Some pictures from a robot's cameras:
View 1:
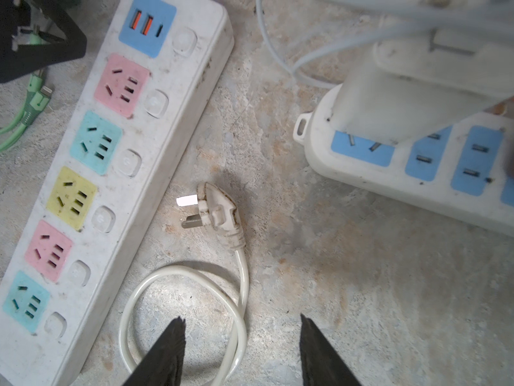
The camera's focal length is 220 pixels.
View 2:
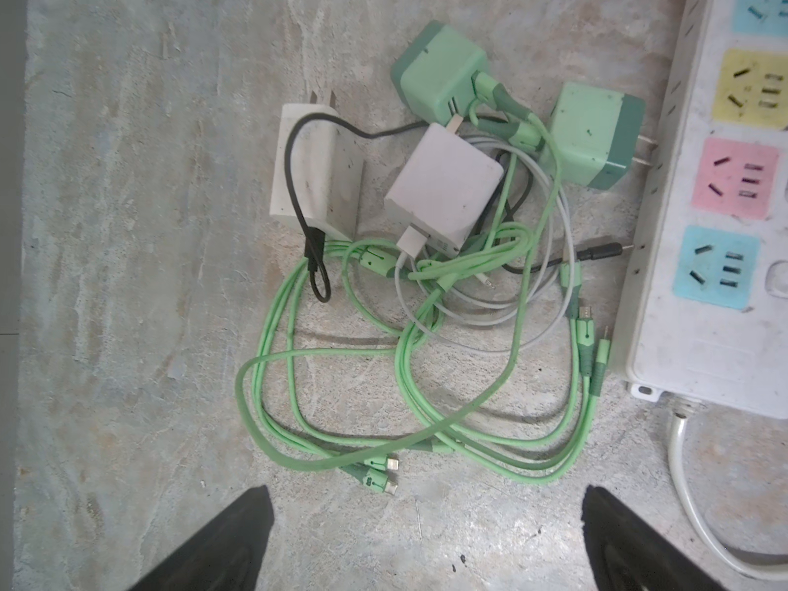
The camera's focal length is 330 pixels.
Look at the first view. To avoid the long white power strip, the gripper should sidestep right.
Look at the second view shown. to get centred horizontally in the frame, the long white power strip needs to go left.
